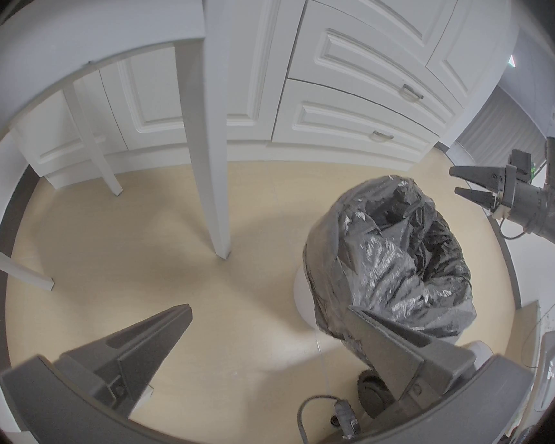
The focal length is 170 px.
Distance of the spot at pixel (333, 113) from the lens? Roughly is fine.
41 cm
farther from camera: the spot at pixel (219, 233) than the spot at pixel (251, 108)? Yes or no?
No
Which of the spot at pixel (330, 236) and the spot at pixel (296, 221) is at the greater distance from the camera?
The spot at pixel (296, 221)
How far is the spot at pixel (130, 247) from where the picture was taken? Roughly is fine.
30 cm
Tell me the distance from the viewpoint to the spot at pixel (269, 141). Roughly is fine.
47 cm
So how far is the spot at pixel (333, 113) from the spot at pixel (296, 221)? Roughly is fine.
33 cm
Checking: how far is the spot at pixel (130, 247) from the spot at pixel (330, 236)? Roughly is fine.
42 cm
